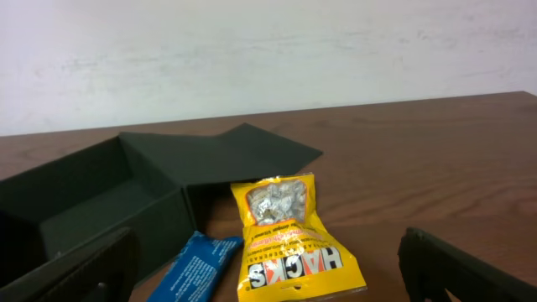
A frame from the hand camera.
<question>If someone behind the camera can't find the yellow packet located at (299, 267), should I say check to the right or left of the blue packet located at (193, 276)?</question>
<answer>right</answer>
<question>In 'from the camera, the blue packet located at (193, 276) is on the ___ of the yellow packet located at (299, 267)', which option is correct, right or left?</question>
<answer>left</answer>
